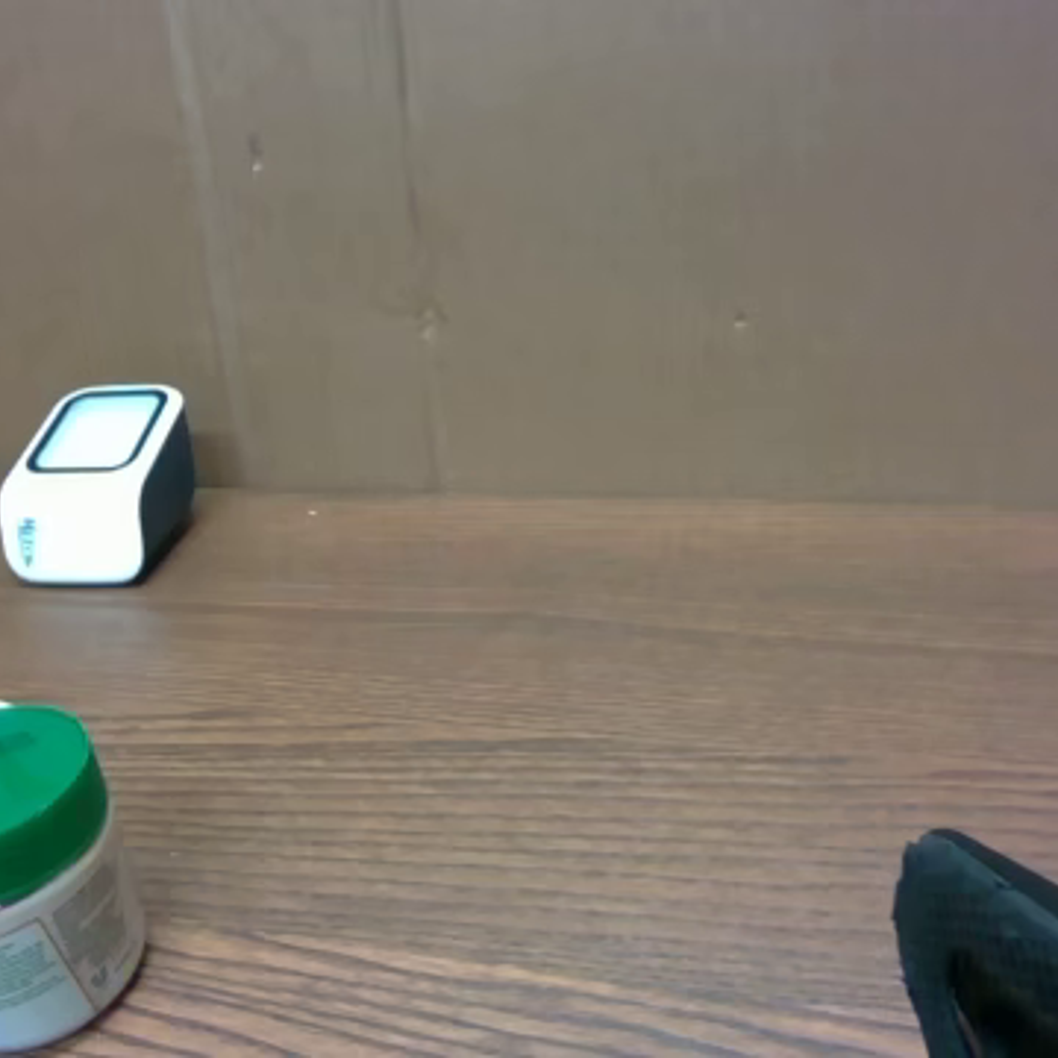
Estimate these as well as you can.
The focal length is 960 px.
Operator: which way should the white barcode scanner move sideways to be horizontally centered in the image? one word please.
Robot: right
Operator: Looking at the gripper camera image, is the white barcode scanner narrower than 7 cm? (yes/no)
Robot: no
